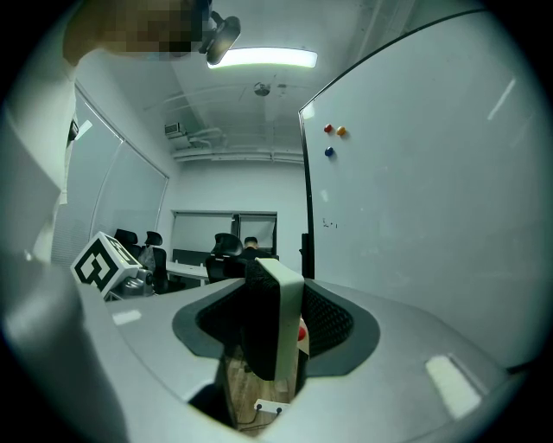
farther from lens, the spot at pixel (301, 179) or the spot at pixel (214, 272) - the spot at pixel (301, 179)
farther from lens, the spot at pixel (334, 128) or the spot at pixel (238, 206) - the spot at pixel (238, 206)
the spot at pixel (219, 166) camera depth - 8 ft
